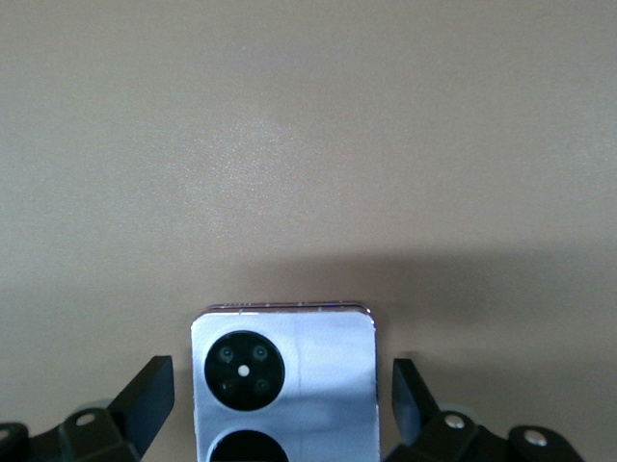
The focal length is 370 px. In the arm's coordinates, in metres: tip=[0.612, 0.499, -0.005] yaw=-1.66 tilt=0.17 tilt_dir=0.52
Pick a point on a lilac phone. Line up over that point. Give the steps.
Lilac phone: at (283, 385)
Spot straight below the gripper: (286, 368)
Error right in the picture ≈ 0.001 m
Error up in the picture ≈ -0.002 m
Picture right, in the arm's axes = (cos(yaw), sin(yaw)) = (cos(-1.66), sin(-1.66)) = (-0.089, -0.996)
Picture up, in the arm's axes = (-sin(yaw), cos(yaw)) = (0.996, -0.089)
Move = error right · picture right + error up · picture up = 0.001 · (-0.089, -0.996) + (-0.002) · (0.996, -0.089) = (-0.002, -0.001) m
New position = tip + move = (0.612, 0.499) + (-0.002, -0.001) = (0.610, 0.498) m
Distance to move = √((-0.002)² + (-0.001)²) = 0.002 m
Lined up already (within 0.02 m)? 0.002 < 0.02, so yes
